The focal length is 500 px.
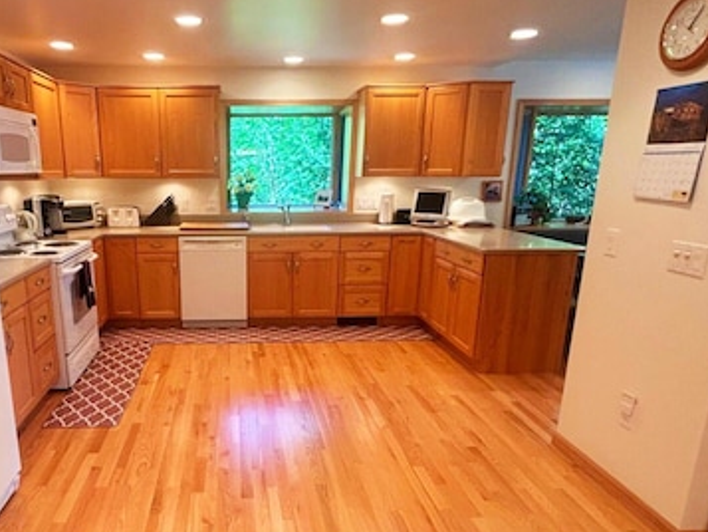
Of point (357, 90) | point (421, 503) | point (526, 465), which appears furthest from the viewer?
point (357, 90)

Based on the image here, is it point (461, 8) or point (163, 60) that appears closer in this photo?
point (461, 8)

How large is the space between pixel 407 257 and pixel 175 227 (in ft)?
7.22

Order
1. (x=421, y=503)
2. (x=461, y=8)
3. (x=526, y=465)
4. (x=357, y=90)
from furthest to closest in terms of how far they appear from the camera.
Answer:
(x=357, y=90)
(x=461, y=8)
(x=526, y=465)
(x=421, y=503)

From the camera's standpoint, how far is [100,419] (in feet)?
8.79

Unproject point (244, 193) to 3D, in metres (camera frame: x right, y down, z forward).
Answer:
(-1.13, -0.70, 4.95)

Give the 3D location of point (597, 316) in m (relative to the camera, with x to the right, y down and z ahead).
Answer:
(1.10, 0.26, 2.67)

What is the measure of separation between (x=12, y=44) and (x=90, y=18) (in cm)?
106

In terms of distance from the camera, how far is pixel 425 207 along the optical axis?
5.18 m

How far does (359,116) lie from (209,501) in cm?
396

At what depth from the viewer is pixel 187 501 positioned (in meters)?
2.07

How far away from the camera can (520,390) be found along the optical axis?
3672 mm

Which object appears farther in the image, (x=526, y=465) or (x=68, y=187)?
(x=68, y=187)

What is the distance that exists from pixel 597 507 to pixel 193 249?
337 centimetres

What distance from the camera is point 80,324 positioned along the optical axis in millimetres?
3218

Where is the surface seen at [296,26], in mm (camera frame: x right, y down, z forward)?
(-434, -1590, 3508)

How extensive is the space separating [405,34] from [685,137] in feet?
7.26

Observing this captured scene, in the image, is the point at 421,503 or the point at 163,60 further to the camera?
the point at 163,60

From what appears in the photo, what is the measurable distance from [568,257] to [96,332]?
3488 mm

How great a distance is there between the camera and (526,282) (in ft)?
12.7

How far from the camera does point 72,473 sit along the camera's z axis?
2152 mm

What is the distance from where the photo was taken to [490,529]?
2.18 m

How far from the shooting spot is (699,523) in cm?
220
